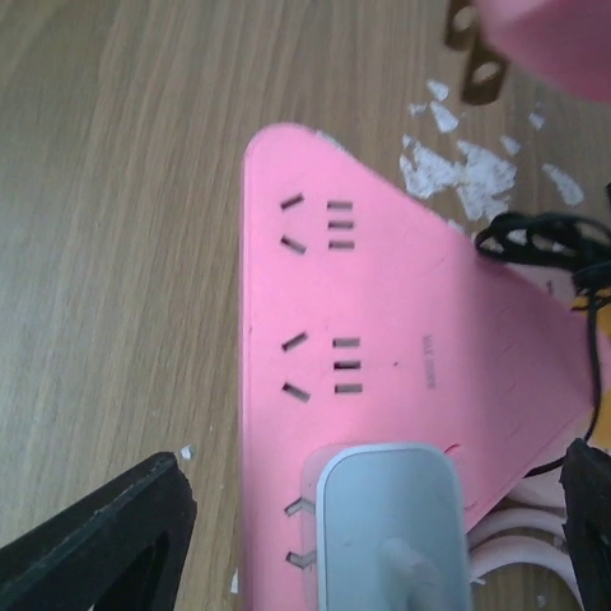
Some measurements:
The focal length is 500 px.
Looking at a see-through print of this image from behind, is the white plug @ (525,550) to the left or right of the flat pink socket strip @ (386,331)? Left.
For a person standing opposite the camera and facing it, which side of the flat pink socket strip @ (386,331) is the white plug @ (525,550) on from their point of view, right or left? Left.
